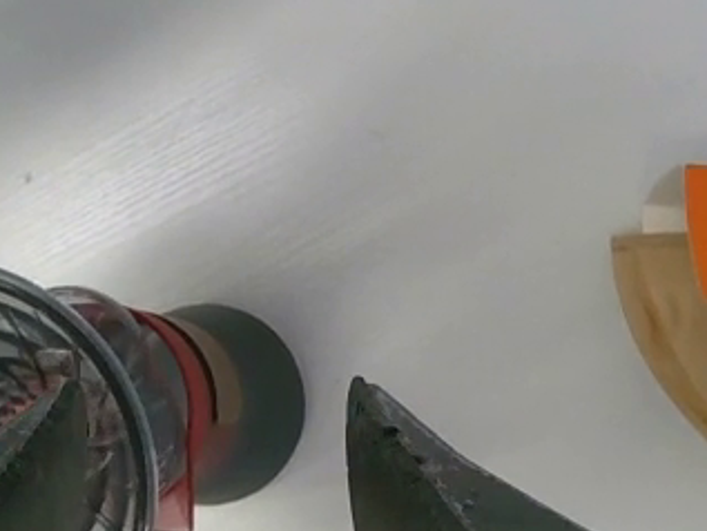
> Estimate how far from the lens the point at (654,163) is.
0.385 meters
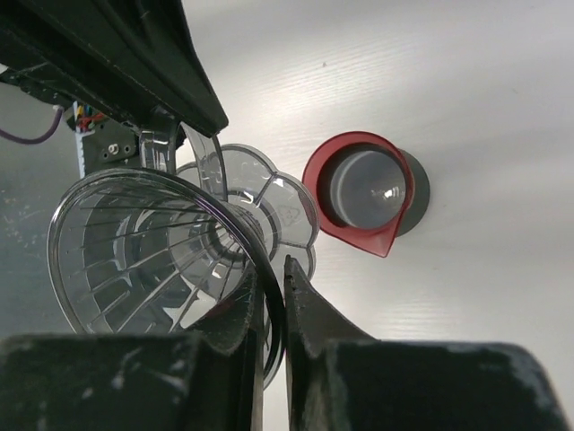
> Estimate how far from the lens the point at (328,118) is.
0.365 meters
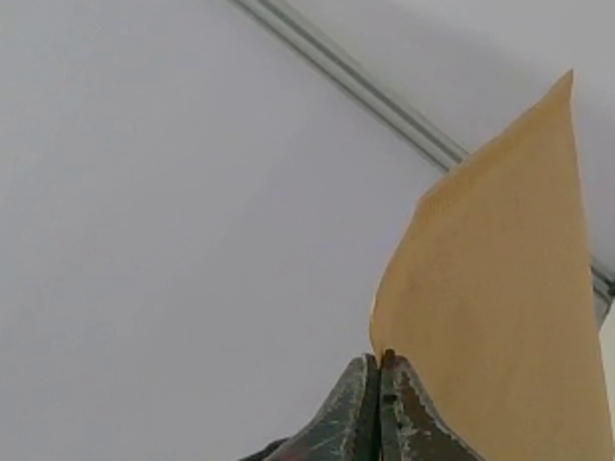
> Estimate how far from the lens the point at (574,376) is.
0.192 meters
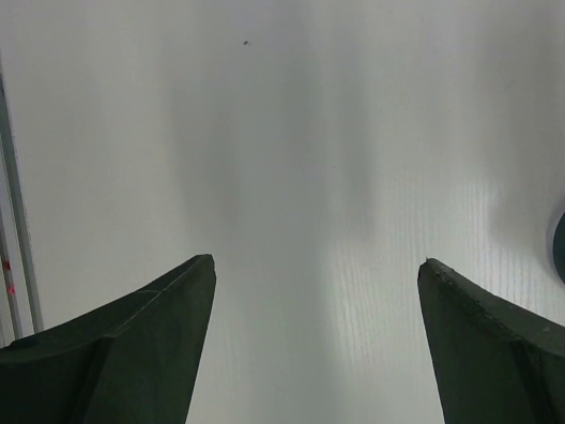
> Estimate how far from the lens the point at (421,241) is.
0.305 meters
